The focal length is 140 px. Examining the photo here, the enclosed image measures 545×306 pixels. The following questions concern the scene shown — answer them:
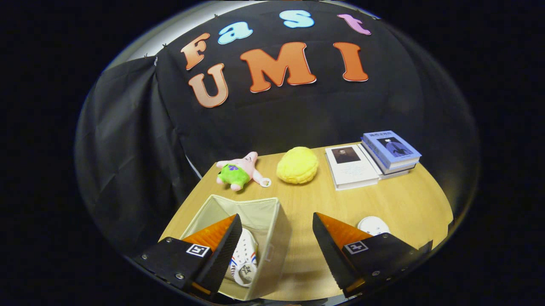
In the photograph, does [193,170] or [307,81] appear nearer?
[307,81]

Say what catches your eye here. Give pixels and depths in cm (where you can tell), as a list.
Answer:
- worktop (395, 199)
- white shoe (245, 259): 25.1 cm
- box (259, 216): 29.4 cm

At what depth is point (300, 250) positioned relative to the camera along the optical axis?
271 mm

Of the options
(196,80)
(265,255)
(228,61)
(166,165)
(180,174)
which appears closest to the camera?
(265,255)

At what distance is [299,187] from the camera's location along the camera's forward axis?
0.499 m

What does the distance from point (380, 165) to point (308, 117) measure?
472 mm

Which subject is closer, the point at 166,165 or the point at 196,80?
the point at 196,80

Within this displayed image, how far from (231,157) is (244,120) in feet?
1.101

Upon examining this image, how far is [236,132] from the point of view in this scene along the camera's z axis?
841 mm

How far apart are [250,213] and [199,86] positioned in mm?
880

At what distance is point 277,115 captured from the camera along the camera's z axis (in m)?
0.746

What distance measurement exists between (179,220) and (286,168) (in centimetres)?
52.9

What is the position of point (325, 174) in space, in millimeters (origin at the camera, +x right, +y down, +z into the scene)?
(197, 72, 527)

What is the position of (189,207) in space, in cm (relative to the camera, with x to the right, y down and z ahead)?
(-39.8, 25.4, 51.2)

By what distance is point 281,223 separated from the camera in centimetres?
25.2

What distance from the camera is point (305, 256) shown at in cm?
25.0

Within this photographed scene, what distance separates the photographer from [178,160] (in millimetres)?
861

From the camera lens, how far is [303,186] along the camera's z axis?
0.495 meters
